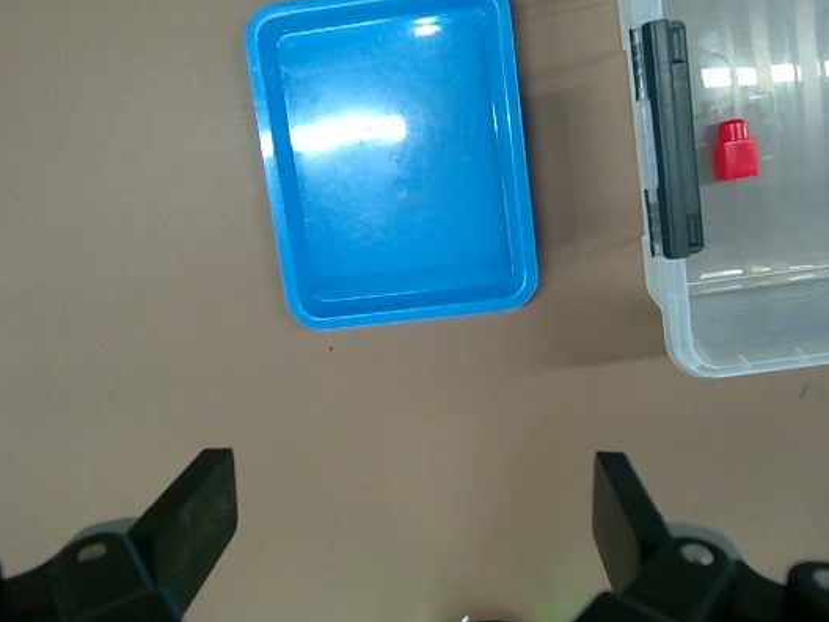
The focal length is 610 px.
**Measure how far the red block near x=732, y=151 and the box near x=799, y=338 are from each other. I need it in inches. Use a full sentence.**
Measured in 3D, the distance from the red block near x=732, y=151 to the box near x=799, y=338 is 7.3in.

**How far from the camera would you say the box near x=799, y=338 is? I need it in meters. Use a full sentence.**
Relative to the camera, the box near x=799, y=338 sits at a depth of 0.524m.

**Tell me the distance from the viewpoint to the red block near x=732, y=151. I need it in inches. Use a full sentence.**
The red block near x=732, y=151 is at a depth of 23.1in.

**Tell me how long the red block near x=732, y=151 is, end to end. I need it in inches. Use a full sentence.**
In the real world, the longest dimension of the red block near x=732, y=151 is about 2.3in.

